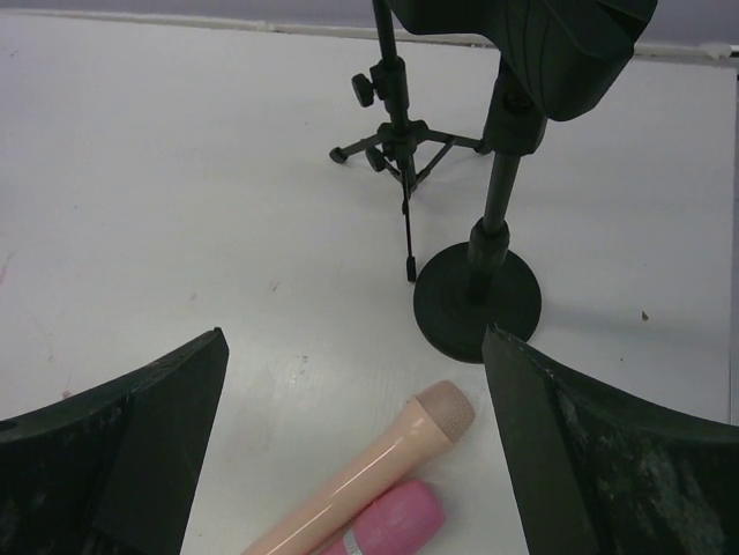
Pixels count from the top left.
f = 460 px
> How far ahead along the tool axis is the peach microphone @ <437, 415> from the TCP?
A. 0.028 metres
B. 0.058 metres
B
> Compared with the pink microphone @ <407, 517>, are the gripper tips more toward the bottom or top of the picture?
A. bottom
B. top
B
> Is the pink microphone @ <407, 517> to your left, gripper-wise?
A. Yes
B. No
B
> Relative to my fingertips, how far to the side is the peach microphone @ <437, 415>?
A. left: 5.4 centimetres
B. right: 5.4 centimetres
B
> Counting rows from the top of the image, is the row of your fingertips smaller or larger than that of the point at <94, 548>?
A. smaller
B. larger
A
